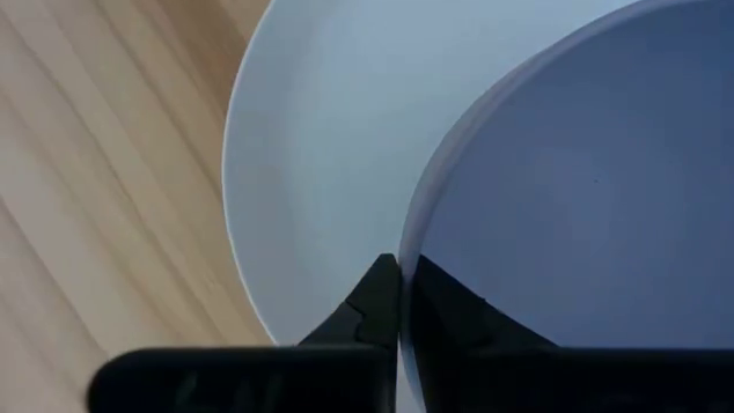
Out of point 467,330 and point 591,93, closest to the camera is point 467,330.
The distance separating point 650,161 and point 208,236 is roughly 17.5 centimeters.
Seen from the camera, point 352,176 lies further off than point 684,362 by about 12.9 centimeters.
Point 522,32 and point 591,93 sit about 6.3 centimeters from each other.
